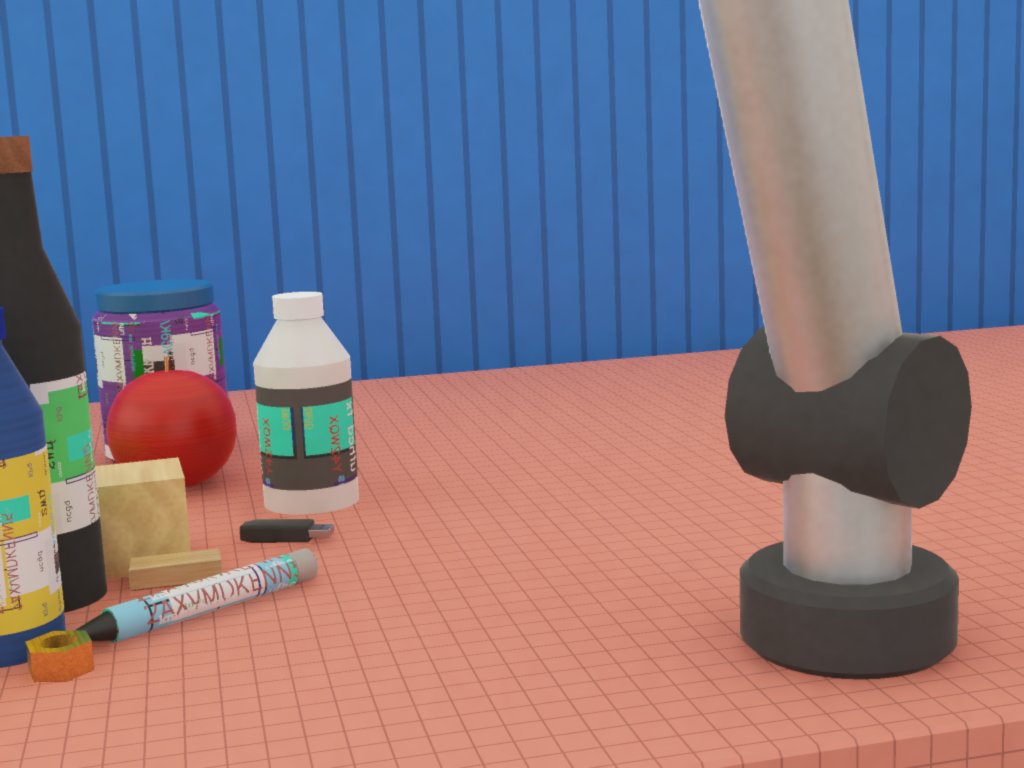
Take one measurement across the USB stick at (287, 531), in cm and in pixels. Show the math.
Physical span ≈ 5.4 cm
Edge pixels: (239, 531), (334, 531)
Span in the image = 334 − 239 = 95 px
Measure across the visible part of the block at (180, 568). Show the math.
Physical span ≈ 4.6 cm
Edge pixels: (129, 574), (221, 564)
Span in the image = √((221 − 129)² + (574 − 564)²) = 93 px
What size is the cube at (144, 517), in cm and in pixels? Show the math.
Physical span ≈ 4.4 cm
Edge pixels: (101, 522), (187, 513)
Span in the image = √((187 − 101)² + (522 − 513)²) = 86 px
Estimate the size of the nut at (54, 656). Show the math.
Physical span ≈ 2.7 cm
Edge pixels: (27, 659), (92, 653)
Span in the image = √((92 − 27)² + (659 − 653)²) = 65 px
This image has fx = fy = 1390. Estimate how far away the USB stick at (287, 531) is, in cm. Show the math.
Distance from the camera = focal length × physical span ÷ span in the image = 1390 × 5.4 ÷ 95 = 79.0 cm
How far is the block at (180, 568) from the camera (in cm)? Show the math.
Distance from the camera = focal length × physical span ÷ span in the image = 1390 × 4.6 ÷ 93 = 68.8 cm
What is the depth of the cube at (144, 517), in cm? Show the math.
Distance from the camera = focal length × physical span ÷ span in the image = 1390 × 4.4 ÷ 86 = 71.1 cm
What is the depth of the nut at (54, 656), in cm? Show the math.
Distance from the camera = focal length × physical span ÷ span in the image = 1390 × 2.7 ÷ 65 = 57.7 cm
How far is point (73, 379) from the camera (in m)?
0.679
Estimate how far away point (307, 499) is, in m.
0.841
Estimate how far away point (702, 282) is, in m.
1.428
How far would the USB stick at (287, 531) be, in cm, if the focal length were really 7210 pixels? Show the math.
Distance from the camera = focal length × physical span ÷ span in the image = 7210 × 5.4 ÷ 95 = 409.8 cm
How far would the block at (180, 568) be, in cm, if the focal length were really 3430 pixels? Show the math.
Distance from the camera = focal length × physical span ÷ span in the image = 3430 × 4.6 ÷ 93 = 169.7 cm
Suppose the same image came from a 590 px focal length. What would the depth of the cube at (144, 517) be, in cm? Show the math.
Distance from the camera = focal length × physical span ÷ span in the image = 590 × 4.4 ÷ 86 = 30.2 cm
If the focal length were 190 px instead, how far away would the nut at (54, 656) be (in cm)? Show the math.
Distance from the camera = focal length × physical span ÷ span in the image = 190 × 2.7 ÷ 65 = 7.9 cm
